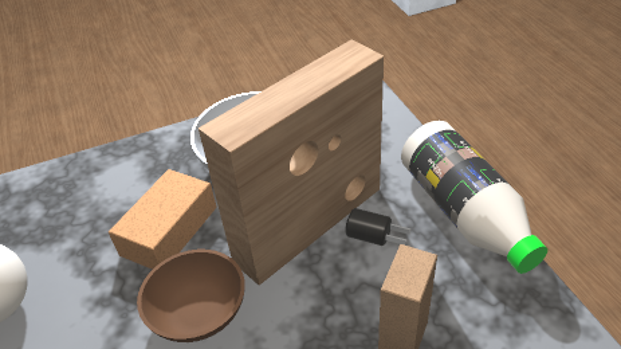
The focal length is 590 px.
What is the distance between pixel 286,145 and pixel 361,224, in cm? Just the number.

11.8

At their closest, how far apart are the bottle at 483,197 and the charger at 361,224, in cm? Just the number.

3.3

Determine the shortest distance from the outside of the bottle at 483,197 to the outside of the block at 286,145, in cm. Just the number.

2.5

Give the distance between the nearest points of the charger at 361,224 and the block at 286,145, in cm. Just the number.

0.9

